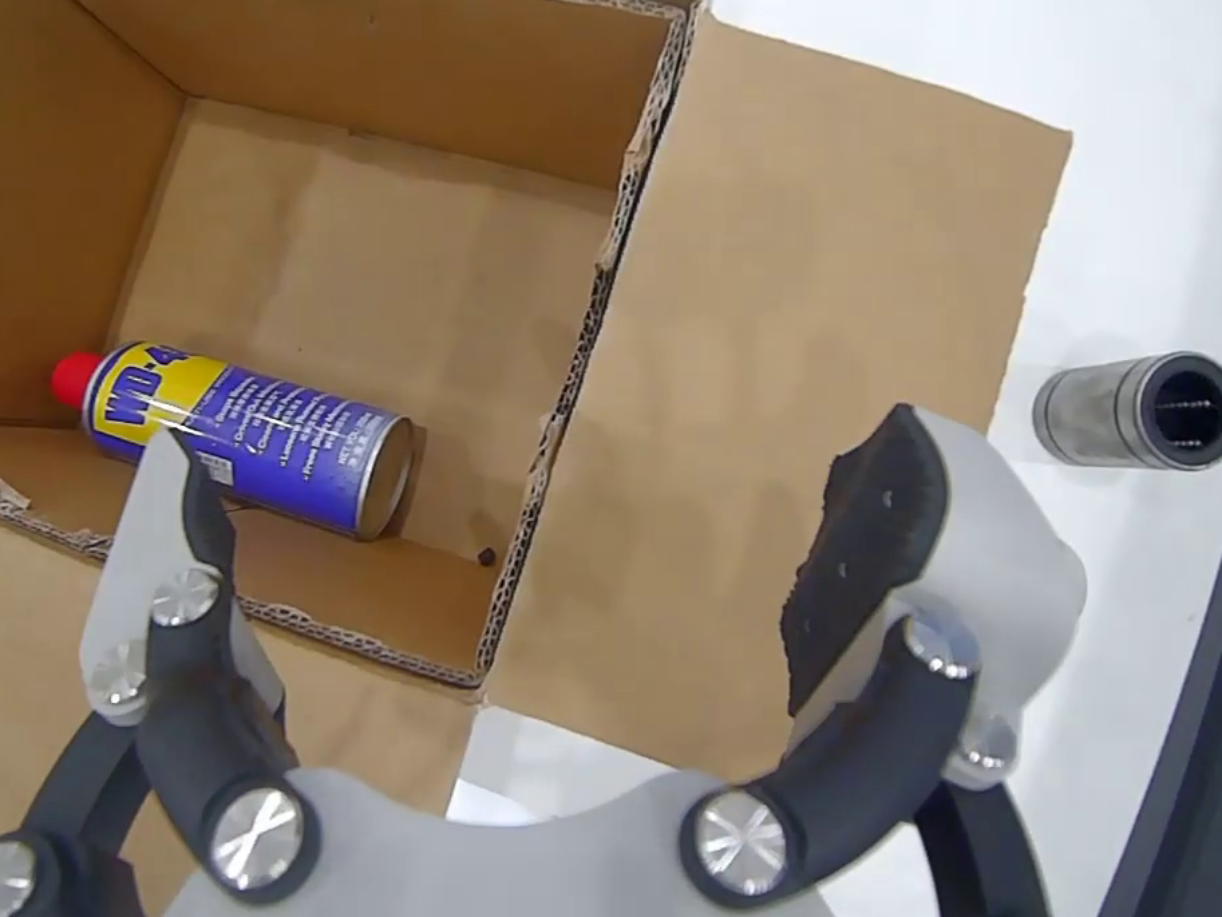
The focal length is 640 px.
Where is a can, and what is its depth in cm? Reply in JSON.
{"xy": [315, 455], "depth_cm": 29.7}
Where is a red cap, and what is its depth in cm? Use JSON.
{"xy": [71, 378], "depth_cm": 33.2}
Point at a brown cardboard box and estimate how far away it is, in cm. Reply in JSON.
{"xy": [297, 48], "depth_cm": 29.4}
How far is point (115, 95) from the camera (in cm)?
33.9
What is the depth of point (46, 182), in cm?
31.6
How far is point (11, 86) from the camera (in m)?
0.283
